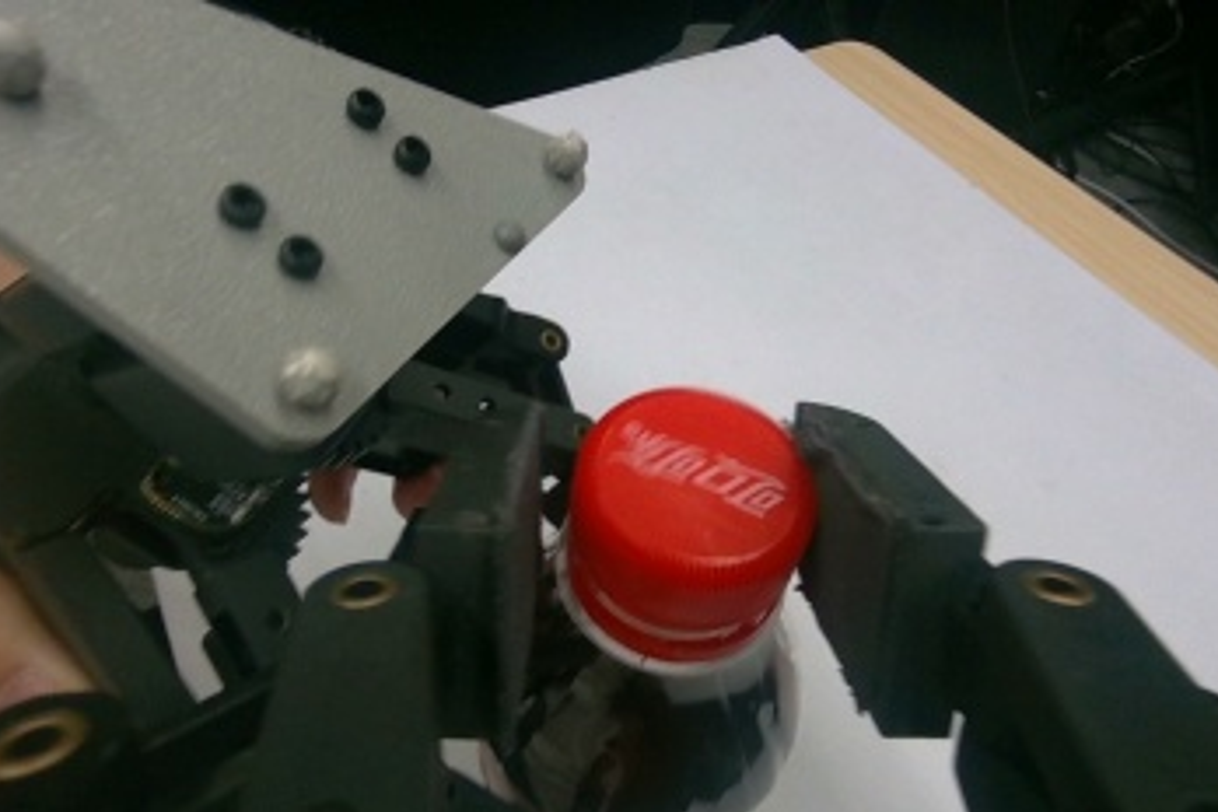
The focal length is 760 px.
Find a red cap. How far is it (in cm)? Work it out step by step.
Position in the image: (691, 484)
Opposite edges: (668, 658), (712, 392)
Size in the image = sqrt((712 - 668)**2 + (658 - 392)**2) = 270 px
Real size ~ 4.1 cm
Distance from the camera = focal length * real size / size in the image = 760 * 4.1 / 270 = 11.5 cm
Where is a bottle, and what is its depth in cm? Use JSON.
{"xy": [645, 754], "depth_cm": 12.1}
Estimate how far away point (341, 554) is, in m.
0.298
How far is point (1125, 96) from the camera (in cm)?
155.4
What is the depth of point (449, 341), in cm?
16.1
